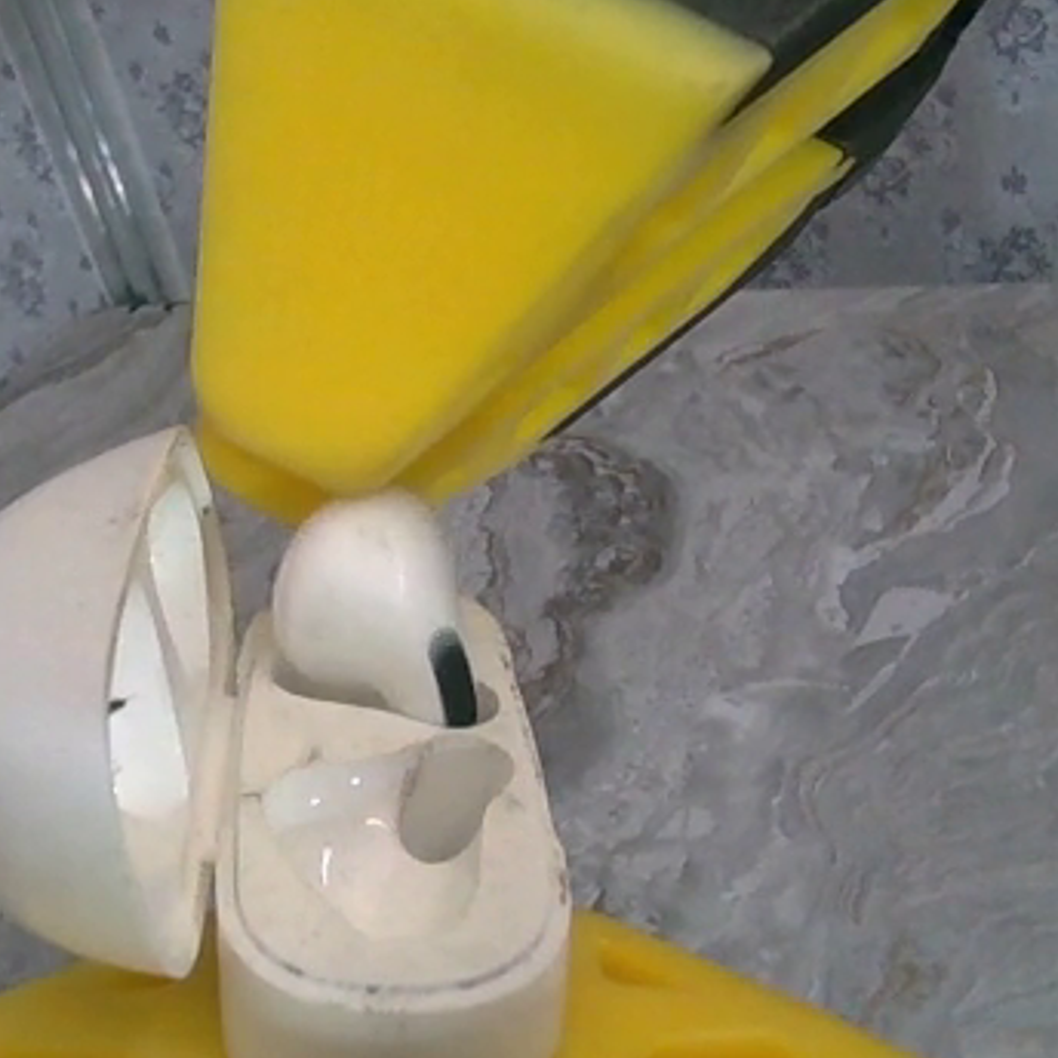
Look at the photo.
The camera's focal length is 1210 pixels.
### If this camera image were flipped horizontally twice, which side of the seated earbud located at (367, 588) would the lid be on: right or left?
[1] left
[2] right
[1] left

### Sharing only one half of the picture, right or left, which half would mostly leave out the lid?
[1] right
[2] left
[1] right

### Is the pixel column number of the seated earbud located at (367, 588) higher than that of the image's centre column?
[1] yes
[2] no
[2] no

